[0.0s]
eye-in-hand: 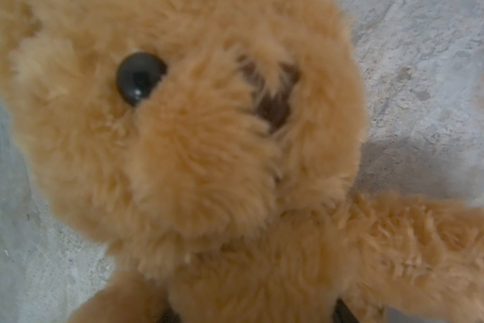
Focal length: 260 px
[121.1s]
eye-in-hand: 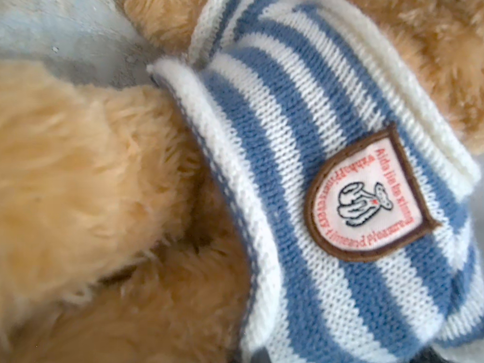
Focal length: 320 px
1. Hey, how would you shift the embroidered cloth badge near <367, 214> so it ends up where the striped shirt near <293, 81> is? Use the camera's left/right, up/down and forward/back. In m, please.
left: 0.020, then up: 0.037, then forward: 0.006
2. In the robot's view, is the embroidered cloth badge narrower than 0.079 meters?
Yes.
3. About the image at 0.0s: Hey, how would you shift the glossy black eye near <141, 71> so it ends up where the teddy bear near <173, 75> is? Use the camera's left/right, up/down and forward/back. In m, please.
right: 0.009, then down: 0.001, then forward: 0.000
